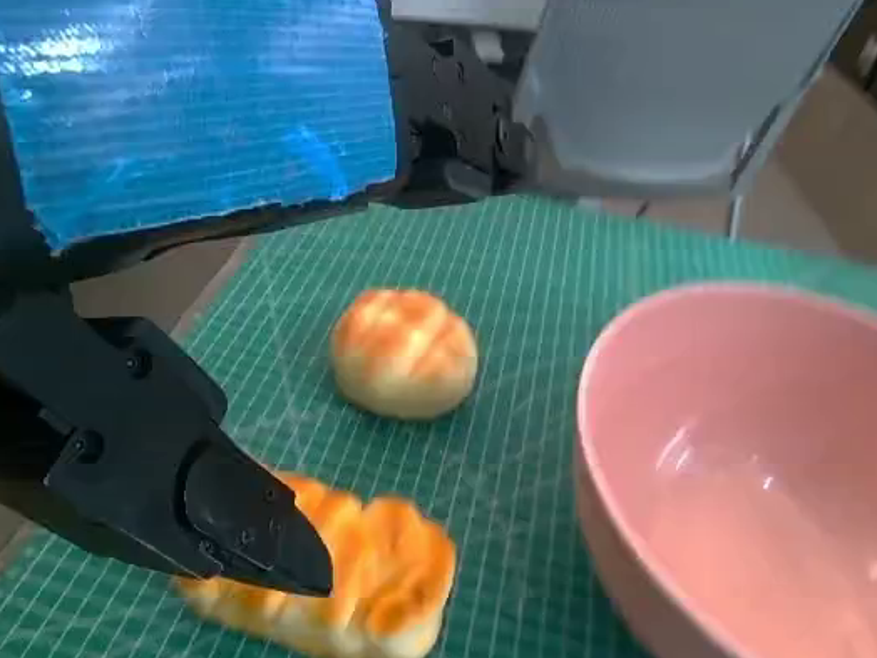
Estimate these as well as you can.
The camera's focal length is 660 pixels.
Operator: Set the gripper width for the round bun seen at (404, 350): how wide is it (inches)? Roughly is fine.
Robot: 3 inches
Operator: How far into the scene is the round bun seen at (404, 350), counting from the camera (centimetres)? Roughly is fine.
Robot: 32 centimetres
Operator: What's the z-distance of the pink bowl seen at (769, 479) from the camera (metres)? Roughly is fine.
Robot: 0.32 metres
